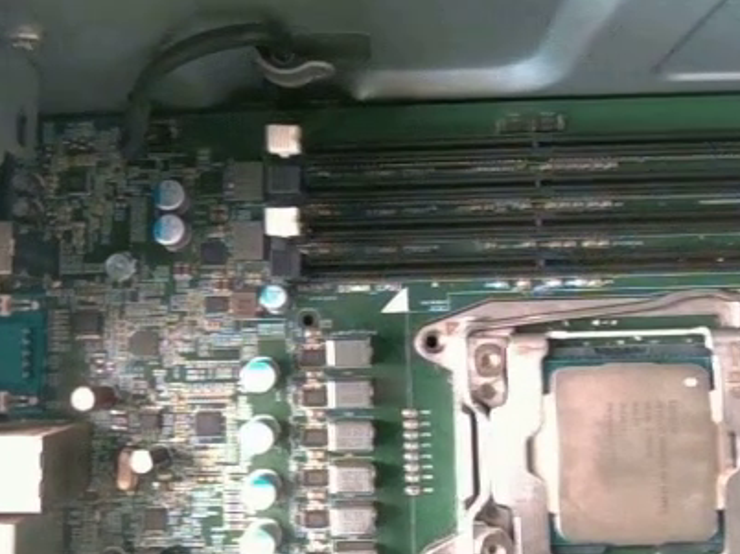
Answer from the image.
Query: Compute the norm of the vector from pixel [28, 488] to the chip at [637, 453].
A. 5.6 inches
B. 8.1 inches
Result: A. 5.6 inches
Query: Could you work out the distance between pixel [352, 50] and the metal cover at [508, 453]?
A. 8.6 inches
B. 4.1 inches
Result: B. 4.1 inches
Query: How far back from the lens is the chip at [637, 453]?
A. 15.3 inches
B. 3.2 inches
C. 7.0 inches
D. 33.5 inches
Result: C. 7.0 inches
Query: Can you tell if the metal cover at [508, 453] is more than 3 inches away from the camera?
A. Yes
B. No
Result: A. Yes
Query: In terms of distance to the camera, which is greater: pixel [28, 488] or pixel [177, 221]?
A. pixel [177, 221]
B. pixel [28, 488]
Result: A. pixel [177, 221]
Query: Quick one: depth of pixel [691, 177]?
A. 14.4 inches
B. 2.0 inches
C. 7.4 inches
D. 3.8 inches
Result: C. 7.4 inches
